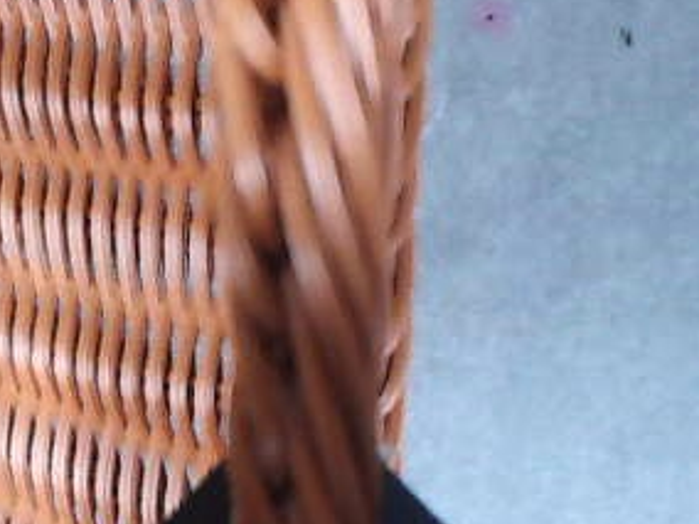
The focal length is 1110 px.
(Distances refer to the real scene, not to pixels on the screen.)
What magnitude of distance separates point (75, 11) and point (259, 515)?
10.3 cm

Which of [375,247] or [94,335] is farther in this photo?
[94,335]

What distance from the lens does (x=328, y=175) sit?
94 millimetres

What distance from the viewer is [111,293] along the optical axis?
178 mm

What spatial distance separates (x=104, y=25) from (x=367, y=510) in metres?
0.100

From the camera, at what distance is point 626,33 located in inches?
12.20

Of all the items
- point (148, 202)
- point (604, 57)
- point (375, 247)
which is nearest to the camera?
point (375, 247)

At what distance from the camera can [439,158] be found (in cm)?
32.2

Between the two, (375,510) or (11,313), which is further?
(11,313)

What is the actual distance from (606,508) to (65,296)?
198 mm

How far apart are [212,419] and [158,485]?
0.017 meters

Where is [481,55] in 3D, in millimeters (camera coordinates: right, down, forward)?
(37, -59, 317)

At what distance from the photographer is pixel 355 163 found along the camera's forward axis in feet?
0.308

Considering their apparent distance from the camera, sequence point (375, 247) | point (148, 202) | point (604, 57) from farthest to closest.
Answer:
point (604, 57), point (148, 202), point (375, 247)

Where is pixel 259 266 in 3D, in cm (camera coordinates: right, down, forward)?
(-0.8, 0.0, 9.8)

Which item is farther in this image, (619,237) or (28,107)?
(619,237)

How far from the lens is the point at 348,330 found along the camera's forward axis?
9.7cm

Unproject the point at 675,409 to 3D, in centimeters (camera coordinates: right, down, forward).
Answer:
(9.3, 4.2, 31.9)

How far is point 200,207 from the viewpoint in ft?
0.543

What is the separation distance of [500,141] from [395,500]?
21.8 centimetres

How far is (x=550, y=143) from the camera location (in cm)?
31.7

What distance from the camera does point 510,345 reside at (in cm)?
32.5

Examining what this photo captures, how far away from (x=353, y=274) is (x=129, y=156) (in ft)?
0.281
